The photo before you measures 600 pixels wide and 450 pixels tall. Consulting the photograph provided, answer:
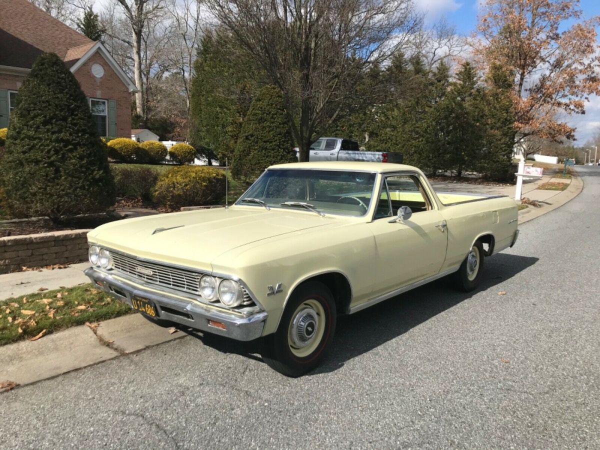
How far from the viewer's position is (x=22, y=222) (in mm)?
7211

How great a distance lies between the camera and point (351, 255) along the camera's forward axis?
3.74m

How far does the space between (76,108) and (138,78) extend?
30.8 meters

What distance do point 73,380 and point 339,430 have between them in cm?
197

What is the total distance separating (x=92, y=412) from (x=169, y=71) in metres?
49.4

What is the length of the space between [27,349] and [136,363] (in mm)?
942

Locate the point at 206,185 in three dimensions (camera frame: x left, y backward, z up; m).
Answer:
(1.91, -9.79, 0.80)

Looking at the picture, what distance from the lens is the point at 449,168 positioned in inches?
966

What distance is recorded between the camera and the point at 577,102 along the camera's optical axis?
2620cm

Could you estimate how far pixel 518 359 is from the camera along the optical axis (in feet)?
12.8

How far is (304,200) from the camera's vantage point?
4.67 m

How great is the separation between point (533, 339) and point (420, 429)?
2.00 m

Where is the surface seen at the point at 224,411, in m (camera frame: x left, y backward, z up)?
(0.48, -3.06, -1.19)

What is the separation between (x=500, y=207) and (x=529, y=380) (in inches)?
122

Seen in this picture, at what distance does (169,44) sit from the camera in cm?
4581

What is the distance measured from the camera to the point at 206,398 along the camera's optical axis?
3.22 m

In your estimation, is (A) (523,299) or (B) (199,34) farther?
(B) (199,34)

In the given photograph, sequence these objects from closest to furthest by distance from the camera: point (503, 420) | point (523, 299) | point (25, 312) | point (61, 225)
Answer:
point (503, 420)
point (25, 312)
point (523, 299)
point (61, 225)

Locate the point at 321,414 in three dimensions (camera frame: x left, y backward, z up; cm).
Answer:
(-13, -303, -120)

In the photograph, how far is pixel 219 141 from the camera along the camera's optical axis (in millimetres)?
24172

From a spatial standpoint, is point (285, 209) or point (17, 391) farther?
point (285, 209)

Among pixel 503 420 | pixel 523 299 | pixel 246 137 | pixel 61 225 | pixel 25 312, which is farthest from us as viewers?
pixel 246 137

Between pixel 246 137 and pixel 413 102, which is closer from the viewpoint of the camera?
pixel 246 137
